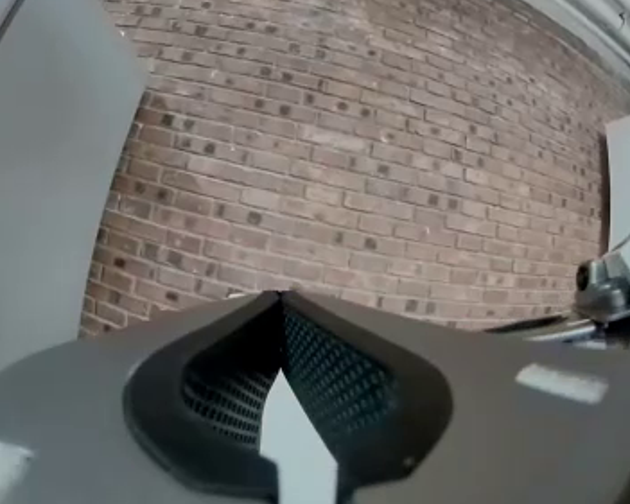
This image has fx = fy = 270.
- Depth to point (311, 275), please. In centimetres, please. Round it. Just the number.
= 81
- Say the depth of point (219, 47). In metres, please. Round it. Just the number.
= 0.66
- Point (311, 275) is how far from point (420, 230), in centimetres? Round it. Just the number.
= 37
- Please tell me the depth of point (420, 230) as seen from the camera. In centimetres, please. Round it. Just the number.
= 86
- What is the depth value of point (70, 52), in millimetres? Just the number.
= 279
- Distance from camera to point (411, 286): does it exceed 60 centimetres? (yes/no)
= Yes
